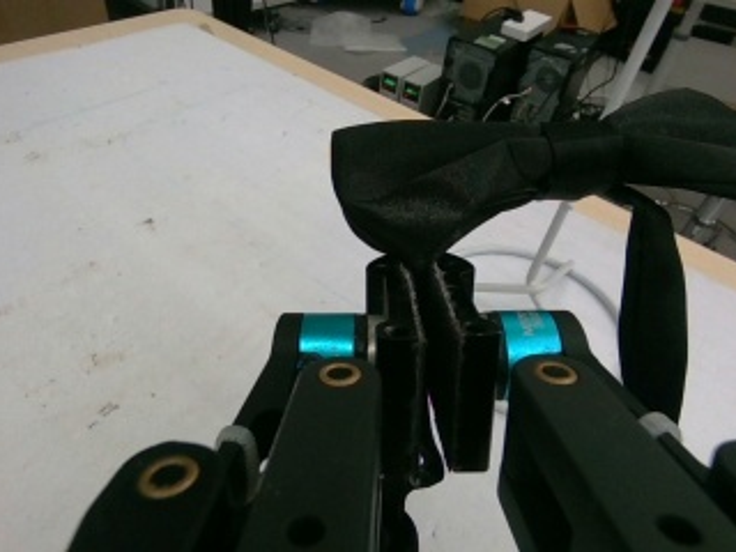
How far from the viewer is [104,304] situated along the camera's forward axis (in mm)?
291

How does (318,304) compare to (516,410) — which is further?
(318,304)

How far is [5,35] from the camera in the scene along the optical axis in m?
1.588

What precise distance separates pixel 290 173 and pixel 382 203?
325mm

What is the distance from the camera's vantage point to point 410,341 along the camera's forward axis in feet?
0.263

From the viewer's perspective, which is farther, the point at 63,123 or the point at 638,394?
the point at 63,123

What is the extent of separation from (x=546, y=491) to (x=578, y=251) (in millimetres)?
335

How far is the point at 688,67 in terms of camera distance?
151.4 centimetres

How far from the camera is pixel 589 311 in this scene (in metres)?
0.330

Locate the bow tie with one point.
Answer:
(566, 162)

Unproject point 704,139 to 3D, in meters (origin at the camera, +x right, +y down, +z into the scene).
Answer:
(0.063, -0.026, 0.094)

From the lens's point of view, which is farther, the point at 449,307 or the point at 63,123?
the point at 63,123

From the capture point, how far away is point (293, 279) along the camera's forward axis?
1.054 ft

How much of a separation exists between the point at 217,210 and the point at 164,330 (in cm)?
11.3

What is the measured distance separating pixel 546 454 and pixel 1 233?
375 millimetres

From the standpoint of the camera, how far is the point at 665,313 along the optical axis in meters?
0.092

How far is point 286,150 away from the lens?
1.409 feet

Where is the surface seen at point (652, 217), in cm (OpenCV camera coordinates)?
(5.4, -1.1, 9.5)
